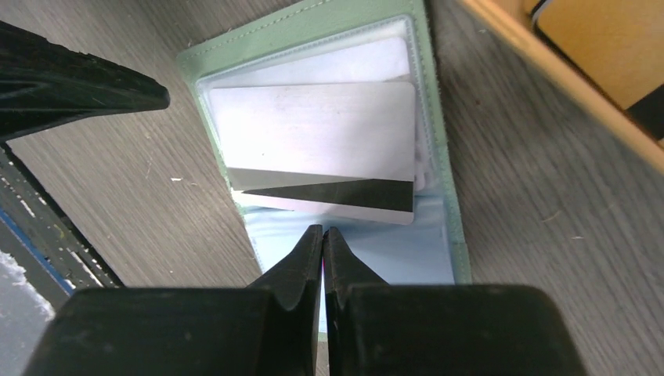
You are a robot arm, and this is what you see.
The point at [234, 261] is how far from the camera?
19.2 centimetres

how far the point at [594, 303] from the point at [448, 91]
9.8 centimetres

In this picture, how far from the camera is the point at [312, 147]?
13.6 centimetres

Verify: the point at [262, 70] has smaller depth from the camera than the point at [138, 117].
yes

In this photo, does the point at [512, 237] lie less than 18 centimetres from the point the shot was taken from?
yes

Estimate the camera's range to the point at [594, 303].
12.7 centimetres

